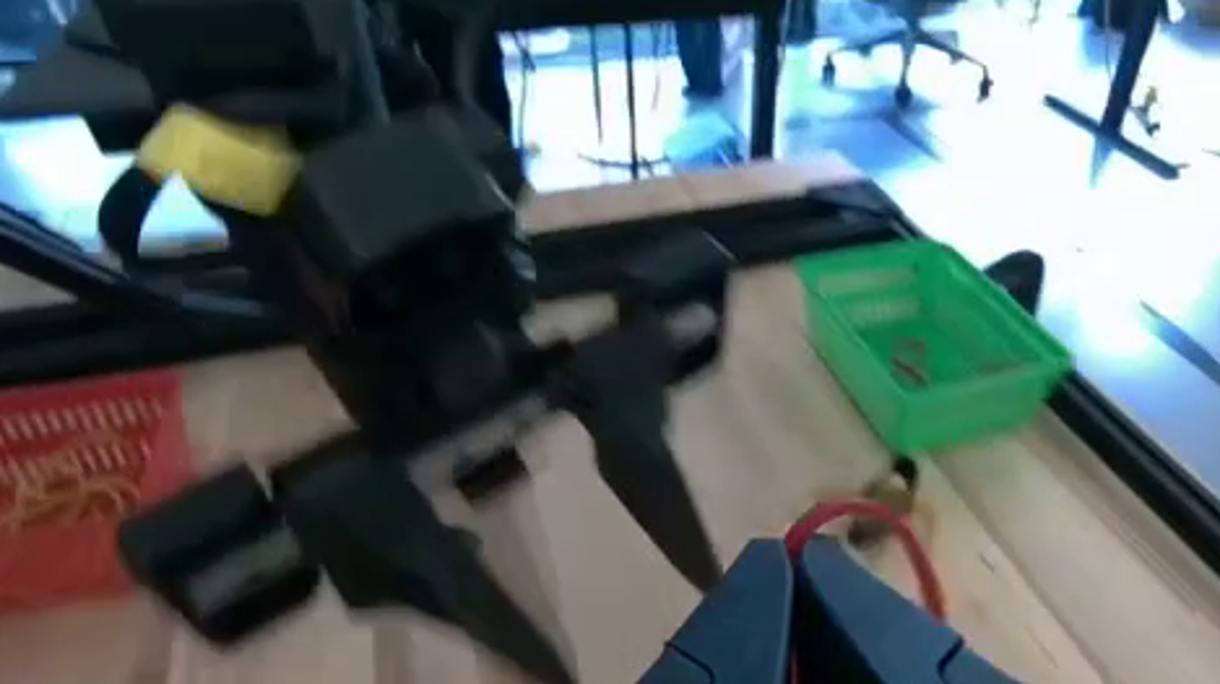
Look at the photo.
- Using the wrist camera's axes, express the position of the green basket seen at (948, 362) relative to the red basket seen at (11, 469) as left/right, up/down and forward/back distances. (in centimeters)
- right 51.6 centimeters, up 6.5 centimeters, forward 12.6 centimeters
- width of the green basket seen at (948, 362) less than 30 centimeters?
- yes
